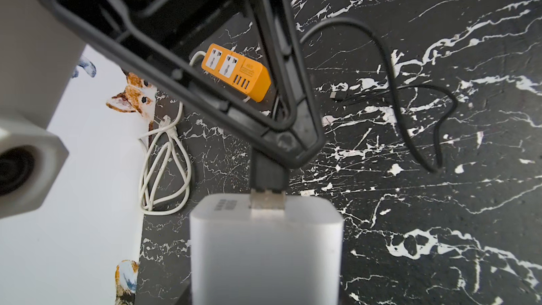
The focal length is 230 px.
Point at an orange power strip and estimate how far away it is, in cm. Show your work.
Pixel: (241, 71)
Endpoints: (229, 84), (245, 57)
Apparent span = sqrt((245 - 229)^2 + (84 - 57)^2) = 31 px
Physical span: about 4.9 cm
Depth = focal length * physical span / apparent span = 230 * 4.9 / 31 = 36.4 cm
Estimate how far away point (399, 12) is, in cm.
26.5
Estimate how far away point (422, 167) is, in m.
0.225
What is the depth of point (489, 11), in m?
0.216
